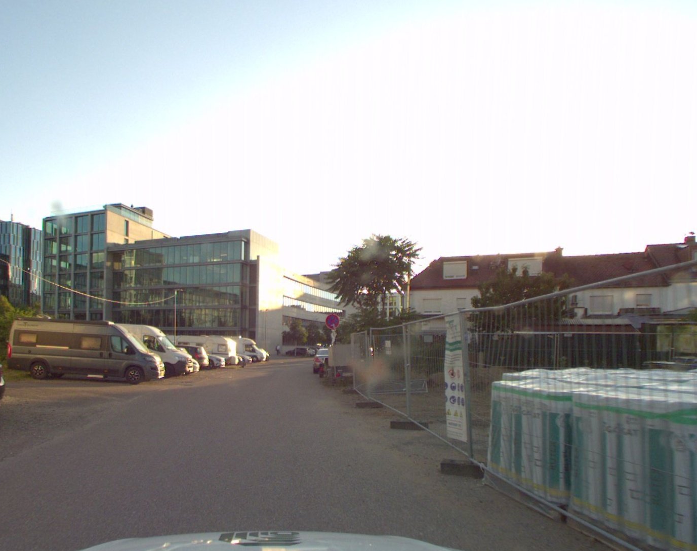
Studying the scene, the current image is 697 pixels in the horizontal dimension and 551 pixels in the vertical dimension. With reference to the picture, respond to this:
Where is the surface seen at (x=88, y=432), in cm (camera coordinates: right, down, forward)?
(-470, 274, 786)

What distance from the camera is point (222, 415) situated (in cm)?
1025

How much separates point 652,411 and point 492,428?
191 cm

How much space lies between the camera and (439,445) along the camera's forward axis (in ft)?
25.1

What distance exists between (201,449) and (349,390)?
32.1ft

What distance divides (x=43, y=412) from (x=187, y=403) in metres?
3.69

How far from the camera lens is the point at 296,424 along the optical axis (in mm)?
9381

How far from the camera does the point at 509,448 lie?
5219mm

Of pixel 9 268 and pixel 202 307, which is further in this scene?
pixel 202 307

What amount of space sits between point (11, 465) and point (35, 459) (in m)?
0.34

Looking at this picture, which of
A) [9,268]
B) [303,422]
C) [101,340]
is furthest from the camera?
[101,340]

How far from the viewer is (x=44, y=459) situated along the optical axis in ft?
19.1

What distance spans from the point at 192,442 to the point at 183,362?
1663cm

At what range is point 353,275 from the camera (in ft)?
71.1

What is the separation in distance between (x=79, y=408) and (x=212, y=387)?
731 centimetres

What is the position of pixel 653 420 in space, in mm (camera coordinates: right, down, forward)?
(2018, 1004, 3735)

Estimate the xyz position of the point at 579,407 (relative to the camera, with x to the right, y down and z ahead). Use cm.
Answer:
(182, 109, 436)

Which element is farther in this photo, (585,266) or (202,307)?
(202,307)

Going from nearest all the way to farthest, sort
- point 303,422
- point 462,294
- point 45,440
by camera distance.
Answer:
point 45,440 → point 303,422 → point 462,294

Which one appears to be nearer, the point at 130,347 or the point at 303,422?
the point at 303,422

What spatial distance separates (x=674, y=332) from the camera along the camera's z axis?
19.3 meters

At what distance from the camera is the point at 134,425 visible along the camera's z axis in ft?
28.4

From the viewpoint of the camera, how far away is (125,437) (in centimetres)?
738
